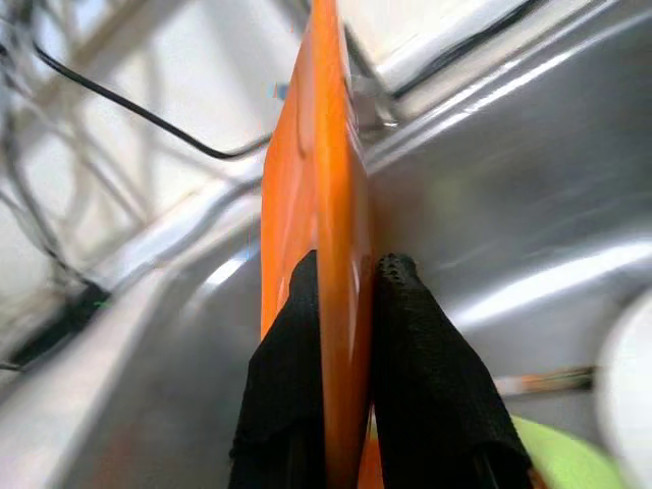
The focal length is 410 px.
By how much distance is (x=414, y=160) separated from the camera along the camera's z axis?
301mm

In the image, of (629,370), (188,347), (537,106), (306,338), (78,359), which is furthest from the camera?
(78,359)

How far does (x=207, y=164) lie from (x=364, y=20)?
20.7 centimetres

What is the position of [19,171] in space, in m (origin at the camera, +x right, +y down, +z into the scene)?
(-0.321, -0.072, 0.428)

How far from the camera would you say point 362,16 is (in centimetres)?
34.6

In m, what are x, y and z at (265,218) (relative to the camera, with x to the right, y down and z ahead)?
(-0.031, -0.011, 0.210)

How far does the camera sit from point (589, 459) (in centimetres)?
23.1

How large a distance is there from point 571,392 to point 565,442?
0.110 feet

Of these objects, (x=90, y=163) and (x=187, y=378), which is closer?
(x=187, y=378)

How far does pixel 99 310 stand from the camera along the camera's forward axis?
1.532 ft

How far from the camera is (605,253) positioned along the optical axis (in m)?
0.301

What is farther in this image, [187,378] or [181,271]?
[181,271]

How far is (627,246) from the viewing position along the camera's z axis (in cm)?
29.3

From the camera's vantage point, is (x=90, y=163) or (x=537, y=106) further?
(x=90, y=163)

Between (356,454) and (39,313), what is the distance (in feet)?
1.816

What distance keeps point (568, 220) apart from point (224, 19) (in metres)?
0.329

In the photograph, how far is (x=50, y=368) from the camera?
0.425 metres

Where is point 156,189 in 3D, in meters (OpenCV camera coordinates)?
(-0.185, -0.054, 0.446)

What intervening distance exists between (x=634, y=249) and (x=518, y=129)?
120 mm

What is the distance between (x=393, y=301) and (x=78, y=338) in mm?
468

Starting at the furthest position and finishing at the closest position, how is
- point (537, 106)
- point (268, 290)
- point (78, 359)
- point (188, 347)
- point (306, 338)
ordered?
1. point (78, 359)
2. point (188, 347)
3. point (537, 106)
4. point (268, 290)
5. point (306, 338)

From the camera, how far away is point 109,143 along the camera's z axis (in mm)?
413

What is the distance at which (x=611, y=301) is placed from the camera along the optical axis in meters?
0.283
